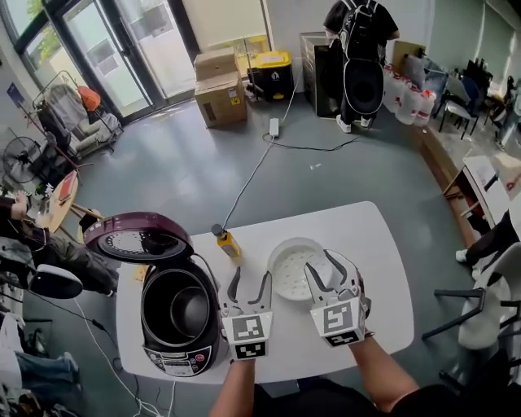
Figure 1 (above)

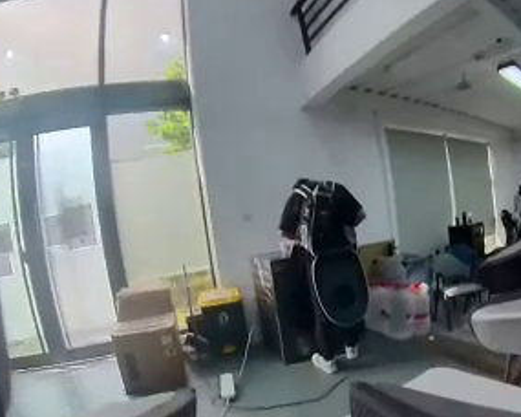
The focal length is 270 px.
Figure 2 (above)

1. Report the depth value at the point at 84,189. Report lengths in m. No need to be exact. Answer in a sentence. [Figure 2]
Looking through the camera, the point at 84,189 is about 2.5m away.
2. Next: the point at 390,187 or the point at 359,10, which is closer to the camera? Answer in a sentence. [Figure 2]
Of the point at 390,187 and the point at 359,10, the one in front from the camera's view is the point at 359,10.
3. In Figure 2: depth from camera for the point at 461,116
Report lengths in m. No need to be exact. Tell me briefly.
Measured from the camera, the point at 461,116 is 4.1m away.
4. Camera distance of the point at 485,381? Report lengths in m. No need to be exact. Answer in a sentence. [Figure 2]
In camera coordinates, the point at 485,381 has a depth of 0.4m.
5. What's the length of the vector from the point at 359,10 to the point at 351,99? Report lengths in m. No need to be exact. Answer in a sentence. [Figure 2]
The point at 359,10 and the point at 351,99 sit about 1.4m from each other.
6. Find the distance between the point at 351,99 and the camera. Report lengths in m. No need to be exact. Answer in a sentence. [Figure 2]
Relative to the camera, the point at 351,99 sits at a depth of 3.3m.
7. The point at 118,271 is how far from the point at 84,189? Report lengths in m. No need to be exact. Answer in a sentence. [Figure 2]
Taking depth into account, the point at 84,189 and the point at 118,271 are 0.9m apart.
